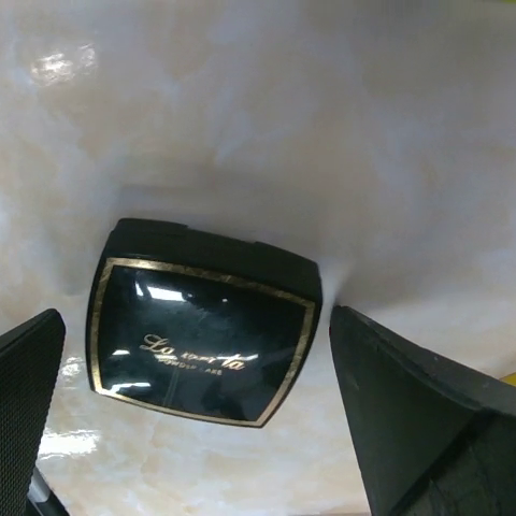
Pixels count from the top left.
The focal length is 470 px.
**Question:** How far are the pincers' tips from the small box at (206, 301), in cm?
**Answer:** 2.3cm

